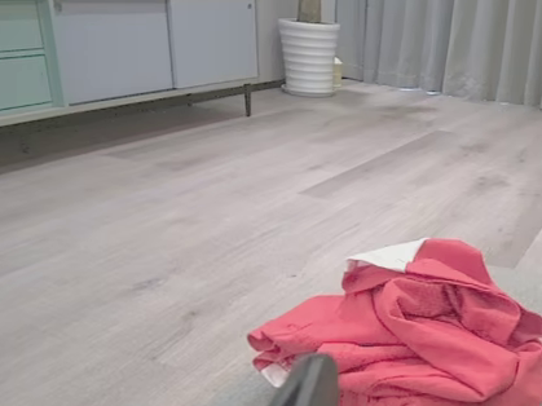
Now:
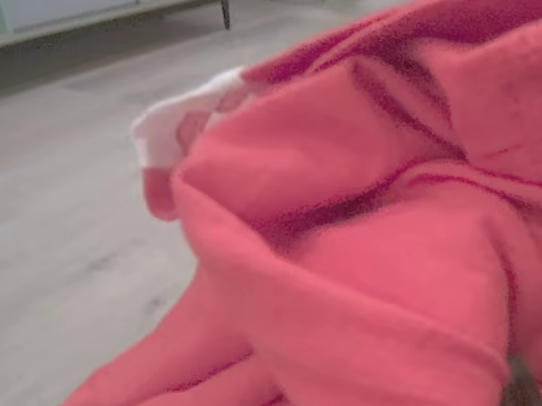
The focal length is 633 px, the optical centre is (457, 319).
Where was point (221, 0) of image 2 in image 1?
[244, 92]
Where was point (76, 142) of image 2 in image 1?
[119, 196]
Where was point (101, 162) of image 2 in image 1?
[141, 211]
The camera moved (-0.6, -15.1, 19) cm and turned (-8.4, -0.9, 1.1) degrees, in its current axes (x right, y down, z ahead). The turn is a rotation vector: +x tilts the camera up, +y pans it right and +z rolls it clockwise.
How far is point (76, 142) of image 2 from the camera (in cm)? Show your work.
Same point in image 1: (119, 196)
Lens distortion: too large to triangulate
Depth by eye ≈ 149.1 cm
